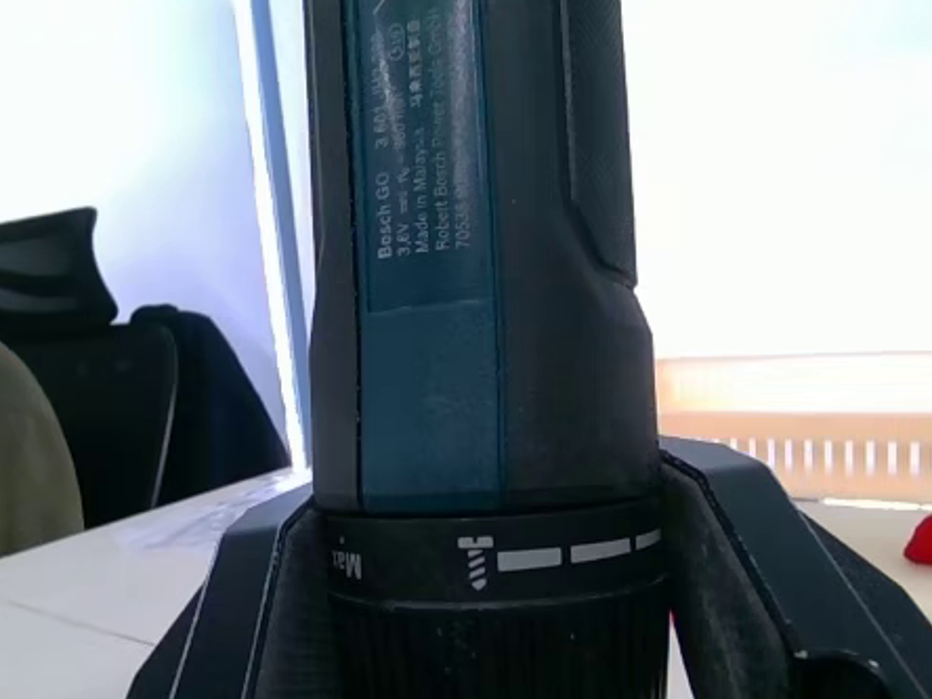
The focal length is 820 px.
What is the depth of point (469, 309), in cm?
7.9
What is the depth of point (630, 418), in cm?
8.2
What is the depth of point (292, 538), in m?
0.082
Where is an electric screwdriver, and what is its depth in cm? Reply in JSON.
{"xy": [488, 435], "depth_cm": 7.9}
